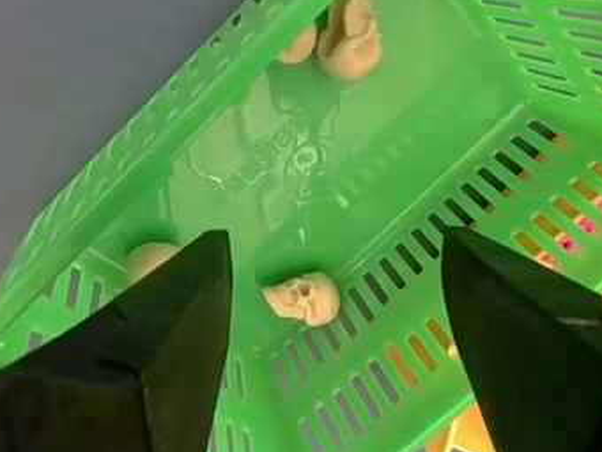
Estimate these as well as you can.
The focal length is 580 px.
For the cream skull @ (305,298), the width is 19 mm.
